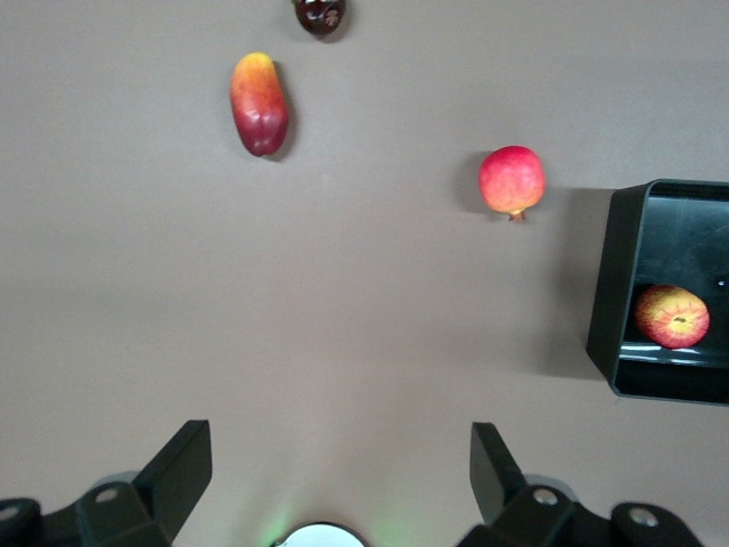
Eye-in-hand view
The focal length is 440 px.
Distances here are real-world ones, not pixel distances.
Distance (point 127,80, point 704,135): 737 millimetres.
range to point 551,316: 588 millimetres.
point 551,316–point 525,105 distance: 273 millimetres.
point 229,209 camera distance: 605 millimetres.
